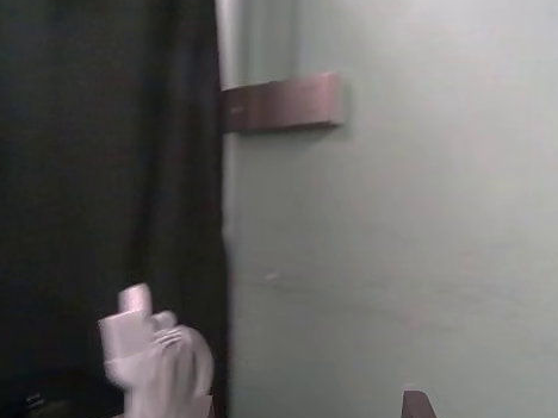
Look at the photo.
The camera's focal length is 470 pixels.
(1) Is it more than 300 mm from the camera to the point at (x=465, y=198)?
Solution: yes
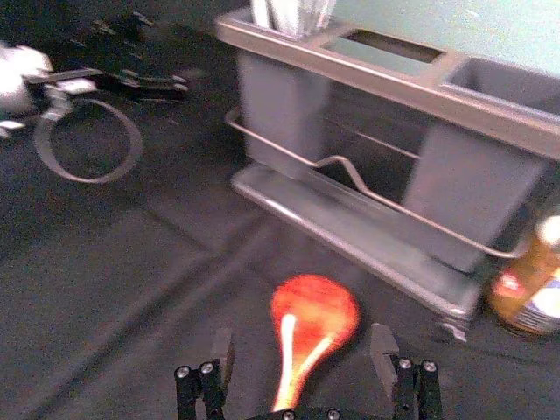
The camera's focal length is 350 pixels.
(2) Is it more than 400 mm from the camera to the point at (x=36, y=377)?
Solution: no
